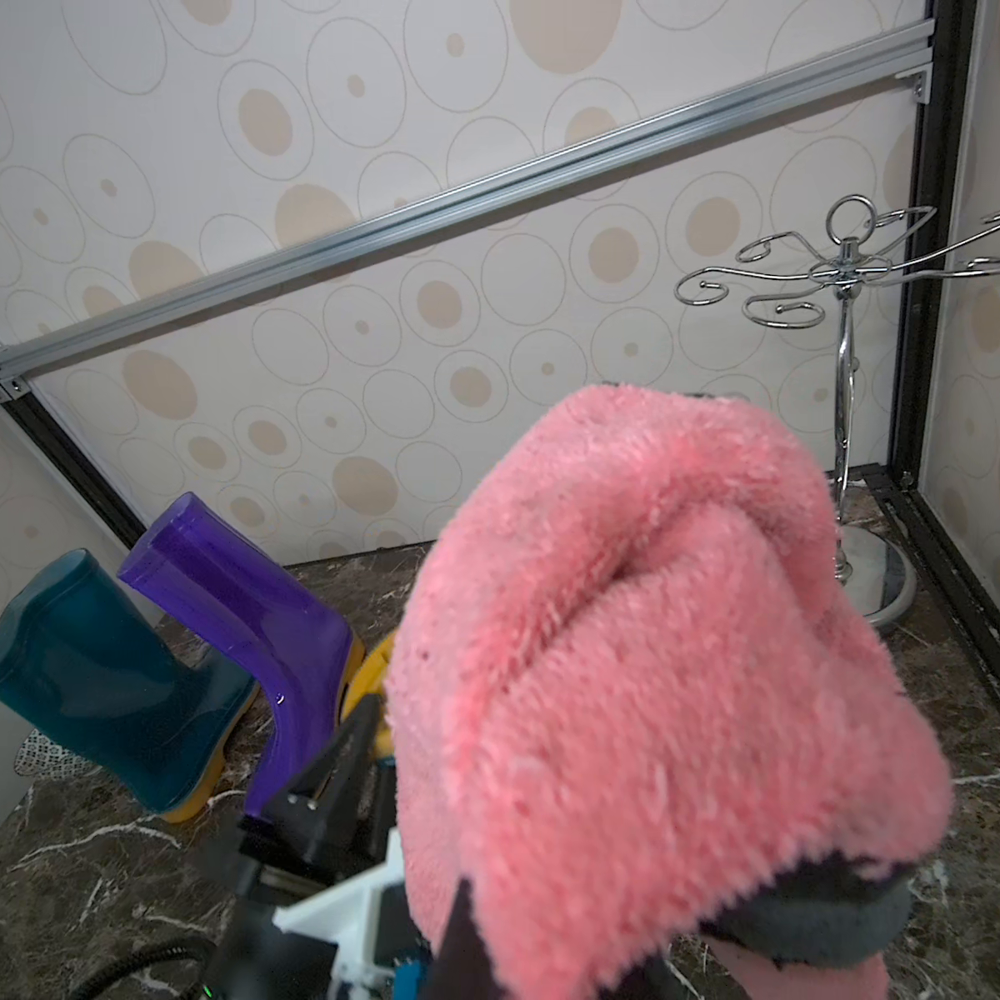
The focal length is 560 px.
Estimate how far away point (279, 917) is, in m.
0.256
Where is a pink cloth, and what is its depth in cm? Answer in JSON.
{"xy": [660, 731], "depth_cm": 6.4}
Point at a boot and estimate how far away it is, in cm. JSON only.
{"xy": [77, 664], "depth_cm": 53.3}
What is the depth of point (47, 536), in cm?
85.4
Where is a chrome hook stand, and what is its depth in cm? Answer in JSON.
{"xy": [877, 577], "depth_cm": 57.4}
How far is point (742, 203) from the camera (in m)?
0.604
